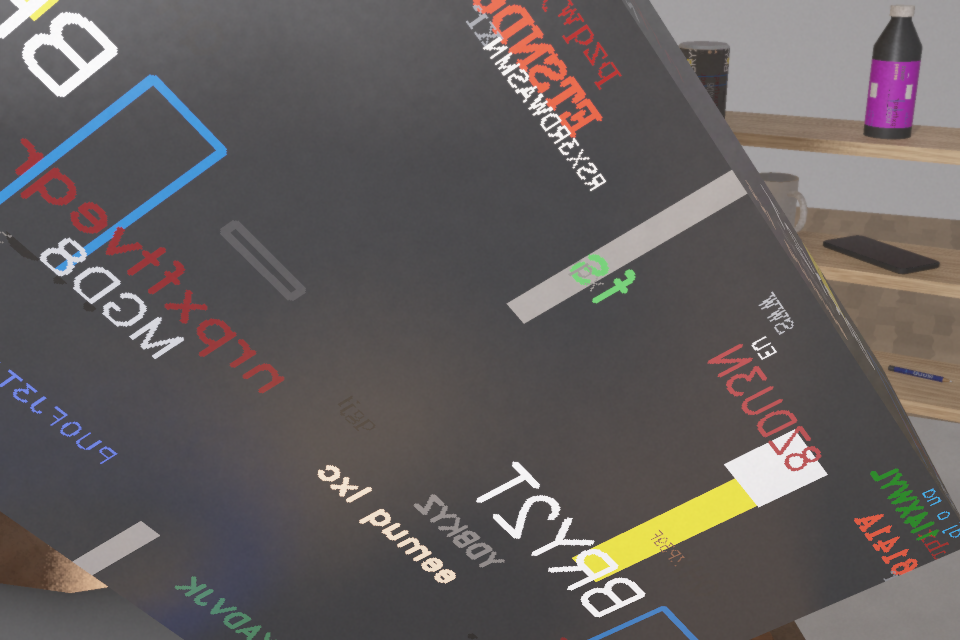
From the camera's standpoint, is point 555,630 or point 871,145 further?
point 871,145

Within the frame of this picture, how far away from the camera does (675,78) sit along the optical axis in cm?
16.1

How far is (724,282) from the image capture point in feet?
0.584

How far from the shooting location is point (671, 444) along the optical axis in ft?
0.654

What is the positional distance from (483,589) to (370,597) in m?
0.024

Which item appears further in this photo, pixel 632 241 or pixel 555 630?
pixel 555 630

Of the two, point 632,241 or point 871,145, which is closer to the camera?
point 632,241

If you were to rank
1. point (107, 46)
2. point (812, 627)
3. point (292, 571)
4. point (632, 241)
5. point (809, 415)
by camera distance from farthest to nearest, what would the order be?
point (812, 627) → point (292, 571) → point (809, 415) → point (632, 241) → point (107, 46)

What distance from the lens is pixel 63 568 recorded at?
0.407 m

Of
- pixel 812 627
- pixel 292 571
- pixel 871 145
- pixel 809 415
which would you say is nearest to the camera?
pixel 809 415

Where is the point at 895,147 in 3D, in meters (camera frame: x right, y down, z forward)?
(0.538, -0.223, 1.379)

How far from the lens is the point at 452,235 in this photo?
171 millimetres

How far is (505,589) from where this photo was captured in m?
0.223

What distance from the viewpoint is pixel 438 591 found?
0.222 metres

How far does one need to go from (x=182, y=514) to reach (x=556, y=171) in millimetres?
102

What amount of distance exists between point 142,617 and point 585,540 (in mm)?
137

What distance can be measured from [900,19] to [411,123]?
1.390 metres

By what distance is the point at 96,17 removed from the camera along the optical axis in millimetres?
149

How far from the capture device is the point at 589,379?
0.622 feet

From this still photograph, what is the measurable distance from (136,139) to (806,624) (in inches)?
15.05

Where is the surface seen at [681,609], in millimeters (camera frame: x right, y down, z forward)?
(43, 62, 228)

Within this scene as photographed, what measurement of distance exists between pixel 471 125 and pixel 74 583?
32.2 centimetres

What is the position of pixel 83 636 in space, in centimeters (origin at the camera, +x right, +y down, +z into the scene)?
(-10.5, 8.4, 28.3)
